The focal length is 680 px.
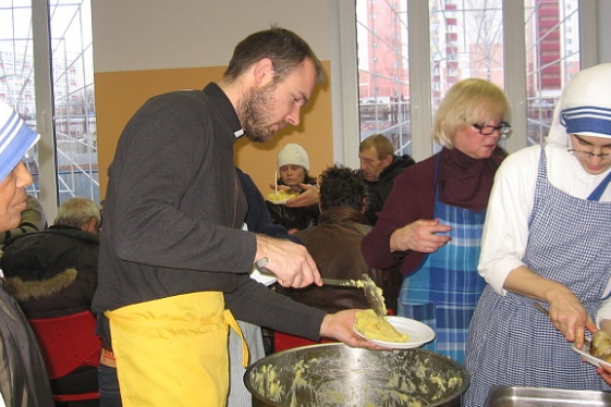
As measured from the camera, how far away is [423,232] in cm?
223

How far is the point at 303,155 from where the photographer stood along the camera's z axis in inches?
207

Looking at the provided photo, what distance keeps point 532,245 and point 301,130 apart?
12.6ft

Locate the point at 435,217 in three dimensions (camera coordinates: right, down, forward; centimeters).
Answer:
(47, 5, 242)

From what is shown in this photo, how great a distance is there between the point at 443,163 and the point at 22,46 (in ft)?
18.0

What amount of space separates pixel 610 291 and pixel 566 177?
14.1 inches

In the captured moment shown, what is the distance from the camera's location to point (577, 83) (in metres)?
1.87

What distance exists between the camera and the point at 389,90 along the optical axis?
6.00 m

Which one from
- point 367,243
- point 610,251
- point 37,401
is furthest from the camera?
point 367,243

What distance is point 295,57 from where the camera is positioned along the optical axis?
1850 millimetres

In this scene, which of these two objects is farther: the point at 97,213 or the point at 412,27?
the point at 412,27

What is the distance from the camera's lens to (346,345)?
1883mm

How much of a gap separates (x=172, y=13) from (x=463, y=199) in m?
4.12

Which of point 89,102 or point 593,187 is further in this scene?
point 89,102

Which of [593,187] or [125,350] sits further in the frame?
[593,187]

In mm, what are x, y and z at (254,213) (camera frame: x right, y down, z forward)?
(-211, 43, 2792)

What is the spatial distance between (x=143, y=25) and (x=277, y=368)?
471 cm

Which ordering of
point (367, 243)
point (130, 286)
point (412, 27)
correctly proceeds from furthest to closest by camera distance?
point (412, 27)
point (367, 243)
point (130, 286)

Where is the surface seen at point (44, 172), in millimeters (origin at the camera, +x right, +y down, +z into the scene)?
(-2549, -303, 6640)

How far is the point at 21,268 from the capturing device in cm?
309

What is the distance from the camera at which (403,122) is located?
5997 mm

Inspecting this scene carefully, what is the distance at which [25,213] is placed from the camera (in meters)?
5.04

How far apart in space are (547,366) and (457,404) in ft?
2.10
